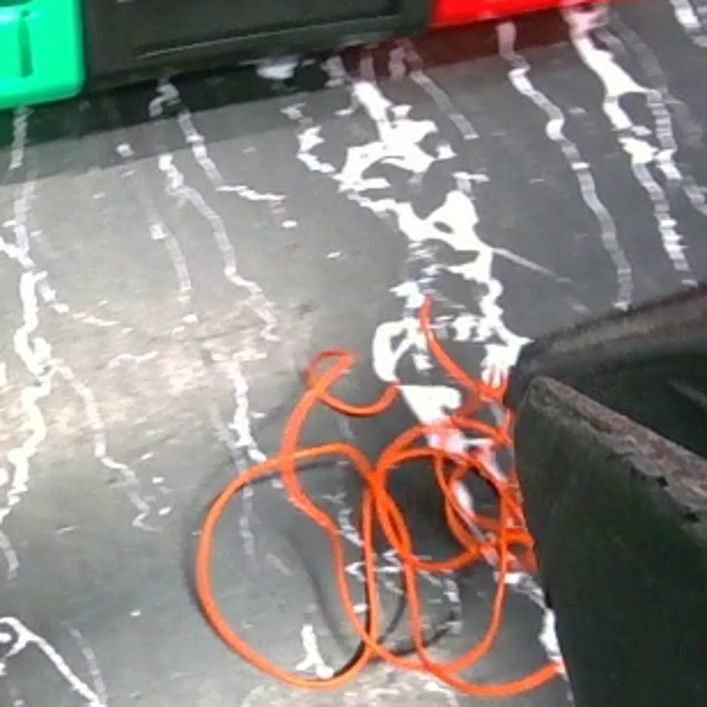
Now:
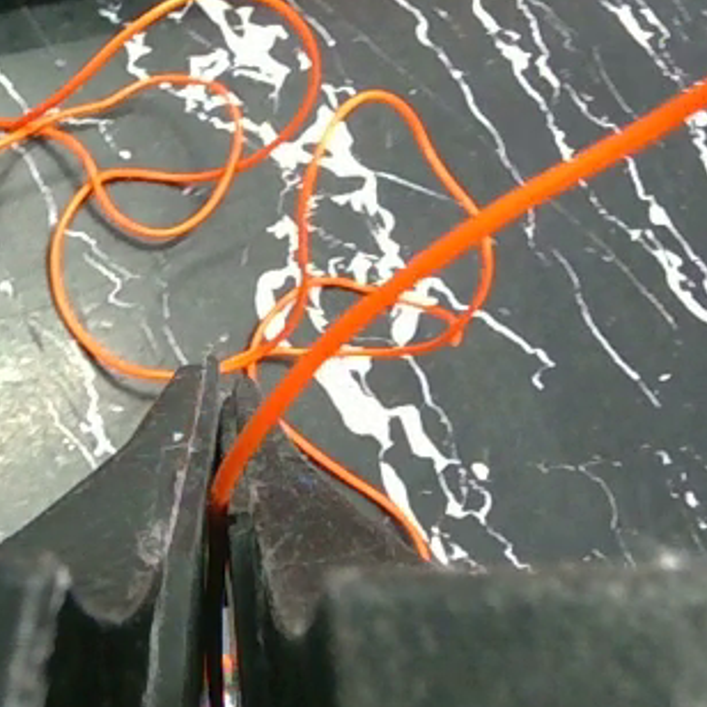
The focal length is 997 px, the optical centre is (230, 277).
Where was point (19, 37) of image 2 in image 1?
[222, 129]
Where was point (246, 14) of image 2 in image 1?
[403, 112]
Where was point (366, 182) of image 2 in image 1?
[480, 256]
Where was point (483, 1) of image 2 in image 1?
[619, 99]
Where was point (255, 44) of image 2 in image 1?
[406, 137]
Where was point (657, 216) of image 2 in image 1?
out of view
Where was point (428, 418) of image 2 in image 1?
[500, 450]
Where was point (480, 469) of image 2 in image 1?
hidden
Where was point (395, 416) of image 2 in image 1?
[473, 445]
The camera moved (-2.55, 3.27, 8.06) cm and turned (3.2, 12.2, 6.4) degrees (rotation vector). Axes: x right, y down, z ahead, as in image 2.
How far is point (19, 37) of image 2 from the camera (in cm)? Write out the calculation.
In image 1: (222, 129)
Lens distortion: small
With the camera's turn undone = (222, 129) rotated by (-3.2, -12.2, -6.4) degrees = (-7, 196)
Parallax in y = 196 - 37 = 159 px
Pixels from centre = 196 - 277 = -81 px
Depth = (focal length * move down - pixels from centre * move ahead) / parallax = (997 * 3.27 - (-81) * 8.06) / 159 = (3260.19 - (-652.86)) / 159 = 3913.05 / 159 = 24.6 cm
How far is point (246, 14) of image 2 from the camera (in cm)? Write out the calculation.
In image 1: (403, 112)
Lens distortion: small
With the camera's turn undone = (403, 112) rotated by (-3.2, -12.2, -6.4) degrees = (173, 164)
Parallax in y = 164 - 14 = 150 px
Pixels from centre = 164 - 277 = -113 px
Depth = (focal length * move down - pixels from centre * move ahead) / parallax = (997 * 3.27 - (-113) * 8.06) / 150 = (3260.19 - (-910.78)) / 150 = 4170.97 / 150 = 27.8 cm
